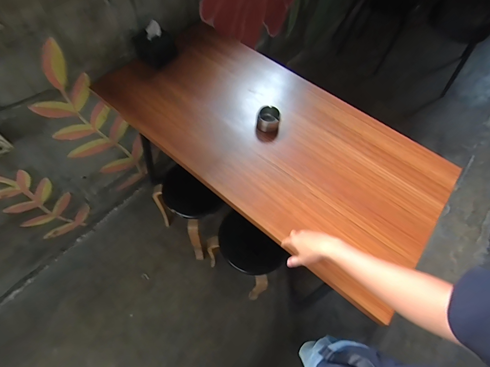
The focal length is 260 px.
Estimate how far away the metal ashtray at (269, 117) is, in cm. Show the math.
Edges: (268, 105), (268, 133)
Physical size ≈ 9.7 cm
Size in pixels = 133 - 105 = 28 px
Distance = focal length × physical size / size in pixels = 260 × 9.7 / 28 = 90.1 cm
